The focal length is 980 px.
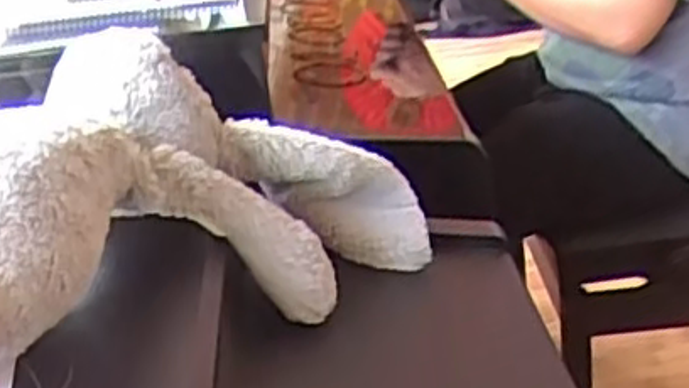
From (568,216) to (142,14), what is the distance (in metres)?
0.660

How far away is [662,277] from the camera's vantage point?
128.7cm

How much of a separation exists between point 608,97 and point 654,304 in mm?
281

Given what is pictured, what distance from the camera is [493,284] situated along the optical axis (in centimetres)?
70.6

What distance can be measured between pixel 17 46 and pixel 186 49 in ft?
0.645

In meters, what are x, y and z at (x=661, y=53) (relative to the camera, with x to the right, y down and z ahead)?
(0.403, -0.179, 1.242)

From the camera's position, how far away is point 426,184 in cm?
127.9

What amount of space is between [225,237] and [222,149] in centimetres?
6.5

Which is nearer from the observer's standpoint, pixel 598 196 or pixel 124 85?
pixel 124 85

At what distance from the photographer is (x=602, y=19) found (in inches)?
45.41

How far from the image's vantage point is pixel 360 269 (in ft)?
2.244

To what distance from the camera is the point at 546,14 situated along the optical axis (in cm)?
129.9

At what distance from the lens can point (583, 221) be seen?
1289 millimetres

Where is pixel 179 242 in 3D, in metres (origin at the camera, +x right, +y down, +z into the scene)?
(-0.098, 0.029, 0.583)

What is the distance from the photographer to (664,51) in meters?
1.228

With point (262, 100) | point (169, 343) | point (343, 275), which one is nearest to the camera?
point (169, 343)

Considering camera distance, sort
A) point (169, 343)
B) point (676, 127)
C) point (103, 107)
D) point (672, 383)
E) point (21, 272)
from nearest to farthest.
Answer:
point (21, 272), point (169, 343), point (103, 107), point (676, 127), point (672, 383)

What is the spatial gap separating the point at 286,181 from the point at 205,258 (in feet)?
0.373

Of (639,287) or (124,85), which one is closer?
(124,85)

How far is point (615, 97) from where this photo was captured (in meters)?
1.304

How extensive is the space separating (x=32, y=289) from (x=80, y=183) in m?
0.068

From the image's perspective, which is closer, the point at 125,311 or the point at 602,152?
the point at 125,311

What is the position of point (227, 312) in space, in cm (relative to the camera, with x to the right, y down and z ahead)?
(-6.7, 6.8, 56.0)
